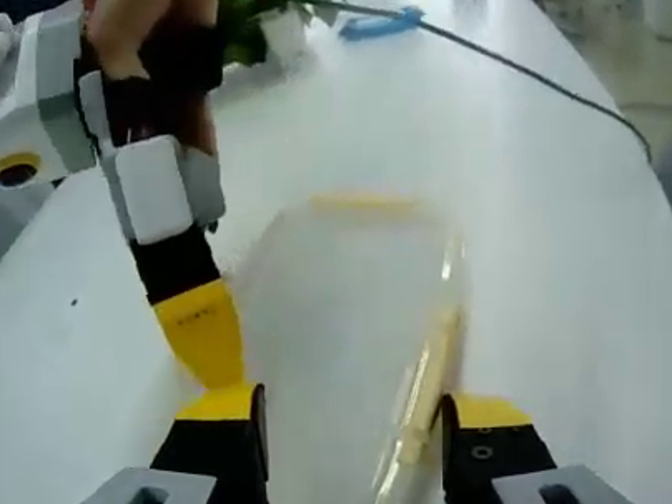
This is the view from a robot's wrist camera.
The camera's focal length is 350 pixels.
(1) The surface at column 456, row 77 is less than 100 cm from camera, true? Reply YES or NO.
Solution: YES
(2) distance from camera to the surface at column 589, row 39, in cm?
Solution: 207.6
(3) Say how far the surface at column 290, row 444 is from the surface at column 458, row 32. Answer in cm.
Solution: 68.6
